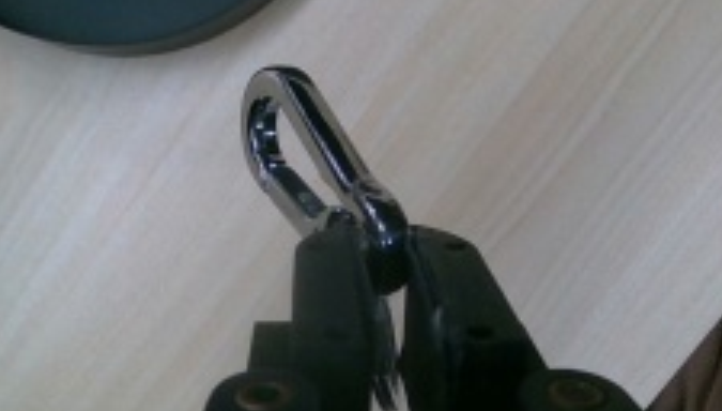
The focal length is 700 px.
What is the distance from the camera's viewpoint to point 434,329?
0.087 m

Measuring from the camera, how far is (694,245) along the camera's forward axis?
254 millimetres

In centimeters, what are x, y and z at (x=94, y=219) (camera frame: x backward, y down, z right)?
(-23.3, 0.5, -9.1)

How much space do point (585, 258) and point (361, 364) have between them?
0.621 ft

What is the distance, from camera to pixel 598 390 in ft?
0.243

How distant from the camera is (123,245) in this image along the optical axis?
0.769 feet

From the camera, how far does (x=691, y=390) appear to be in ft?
1.100

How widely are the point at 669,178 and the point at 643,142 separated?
1.6 centimetres

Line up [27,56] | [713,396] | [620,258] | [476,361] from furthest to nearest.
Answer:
[713,396], [620,258], [27,56], [476,361]

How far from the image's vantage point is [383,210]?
0.372ft

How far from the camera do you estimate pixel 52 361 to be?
23.6cm

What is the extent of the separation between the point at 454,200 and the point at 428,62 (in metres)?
0.048

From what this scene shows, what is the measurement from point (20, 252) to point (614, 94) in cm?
21.0

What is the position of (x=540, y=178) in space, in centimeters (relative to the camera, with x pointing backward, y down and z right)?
(-24.6, -0.9, 6.2)

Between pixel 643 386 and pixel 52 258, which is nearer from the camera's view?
pixel 52 258

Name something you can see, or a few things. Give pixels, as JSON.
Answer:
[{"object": "silver carabiner clip", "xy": [306, 155]}]

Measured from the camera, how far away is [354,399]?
78mm

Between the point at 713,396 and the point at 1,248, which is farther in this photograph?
the point at 713,396
